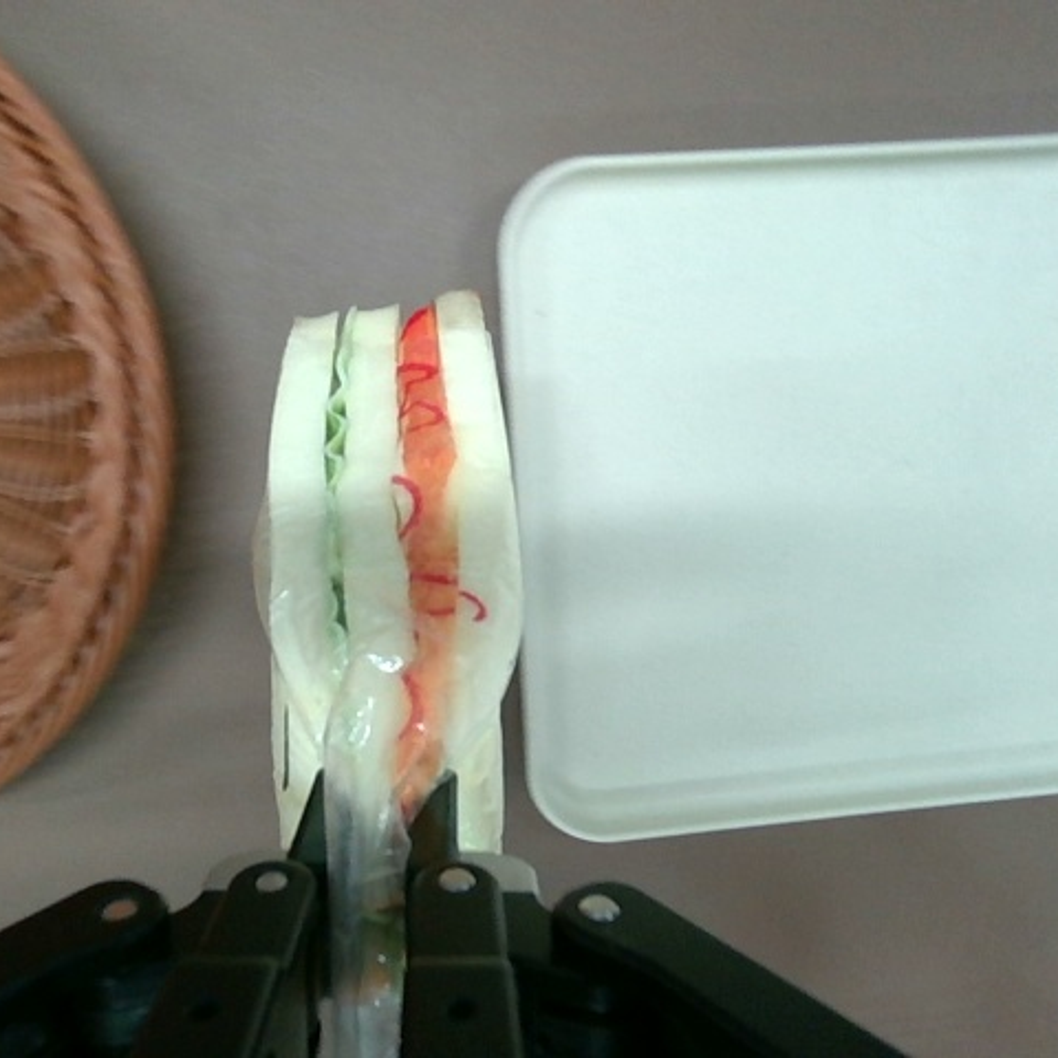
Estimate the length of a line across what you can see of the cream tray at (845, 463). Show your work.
Real span ≈ 27.1 cm
Edges: (822, 148), (855, 815)
Span in pixels = √((855 - 822)² + (815 - 148)²) = 668 px
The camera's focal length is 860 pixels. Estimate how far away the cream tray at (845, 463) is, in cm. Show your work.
Depth = focal length · real span / span in pixels = 860 · 27.1 / 668 = 34.9 cm
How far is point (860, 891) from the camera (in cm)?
37.8
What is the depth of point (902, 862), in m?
0.377
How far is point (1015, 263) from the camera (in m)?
0.329
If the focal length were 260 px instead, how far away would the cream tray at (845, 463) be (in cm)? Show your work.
Depth = focal length · real span / span in pixels = 260 · 27.1 / 668 = 10.5 cm
